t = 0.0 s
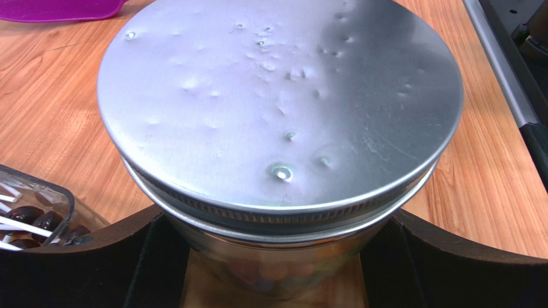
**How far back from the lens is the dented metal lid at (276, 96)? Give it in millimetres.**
61

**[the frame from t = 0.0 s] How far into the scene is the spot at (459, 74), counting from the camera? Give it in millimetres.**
63

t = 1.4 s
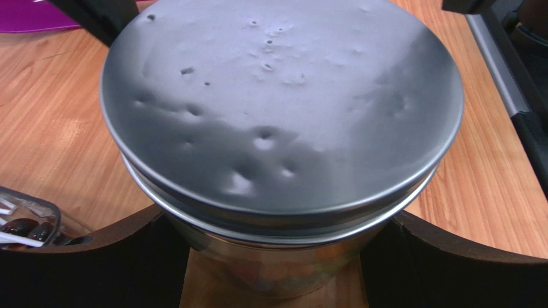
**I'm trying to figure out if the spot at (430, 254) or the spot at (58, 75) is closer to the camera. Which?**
spot at (430, 254)

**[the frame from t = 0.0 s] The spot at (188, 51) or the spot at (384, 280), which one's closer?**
spot at (188, 51)

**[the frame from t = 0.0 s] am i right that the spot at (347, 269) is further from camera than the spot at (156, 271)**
Yep

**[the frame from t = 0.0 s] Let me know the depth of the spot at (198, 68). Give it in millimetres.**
64

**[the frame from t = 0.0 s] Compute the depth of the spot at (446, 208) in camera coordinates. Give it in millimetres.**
152

